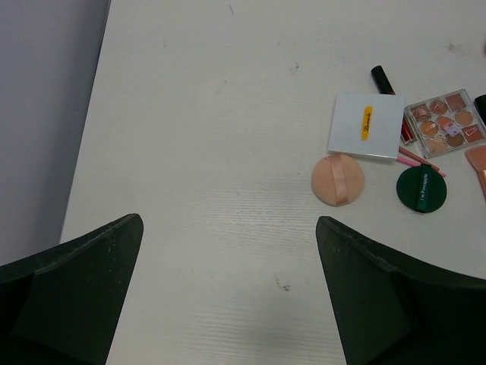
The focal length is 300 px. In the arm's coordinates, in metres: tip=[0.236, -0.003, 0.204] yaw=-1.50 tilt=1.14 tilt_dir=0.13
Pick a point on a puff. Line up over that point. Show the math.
Puff: at (338, 179)
Spot straight below the gripper: (257, 245)
Gap right in the picture ~ 0.092 m
Gap up in the picture ~ 0.072 m
Picture right, in the arm's axes = (cos(yaw), sin(yaw)) = (cos(-1.50), sin(-1.50)) = (0.071, -0.997)
Picture up, in the arm's axes = (-sin(yaw), cos(yaw)) = (0.997, 0.071)
Move = gap right * picture right + gap up * picture up = 0.092 * (0.071, -0.997) + 0.072 * (0.997, 0.071) = (0.078, -0.087) m
Goal = tip + move = (0.236, -0.003) + (0.078, -0.087) = (0.314, -0.090) m
Length of the move = sqrt(0.078**2 + (-0.087)**2) = 0.117 m
Lined up before moving (within 0.02 m)? 0.117 >= 0.02, so no
